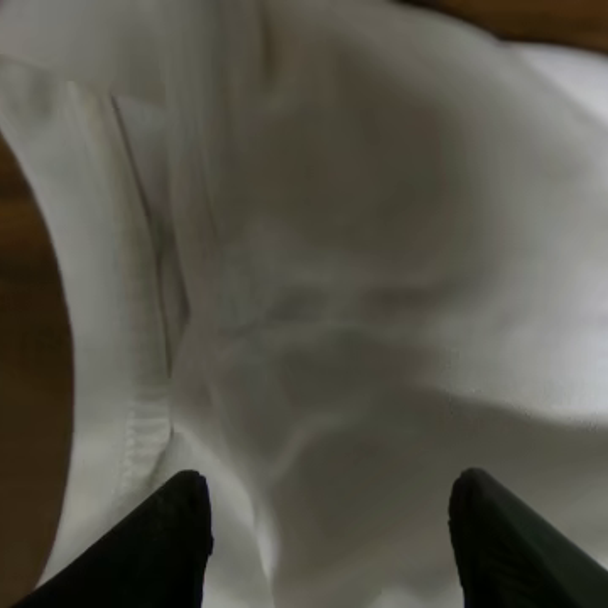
How far is the white garment at (450, 250) displaced vertically from the end effector's aim, in the end effector frame? I need it in cm. Roughly is fine. Number only. Use signs: + is up. -> 3
What's the range from the camera to the white garment at (450, 250)? I need it in cm. Roughly is fine. Number only. -> 13
Is the tool tip left of the white garment at (450, 250)? -> Yes
